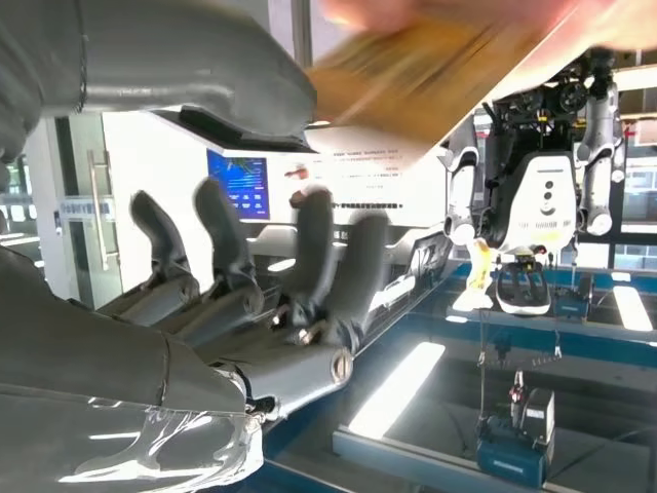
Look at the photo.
**What's the distance from my viewpoint to the point at (561, 176)? Round it. Spell it out.**
One hundred seventy-seven centimetres.

**Measure how far the point at (555, 165) and the point at (544, 417) are from each other. Round it. Spell it out.**
One hundred two centimetres.

**What's the camera's distance to the point at (512, 228)? Round it. Spell it out.**
One hundred eighty centimetres.

**how far is it the point at (549, 159) to the point at (561, 176)
Round it. Spell it out.**
Eight centimetres.

**Would the point at (549, 159) be more than 400 centimetres from the camera in this shot? Answer yes or no.**
No.

**Length of the straight line joining the point at (536, 229) and the point at (543, 424)? Round it. Spell it out.**
Eighty-one centimetres.

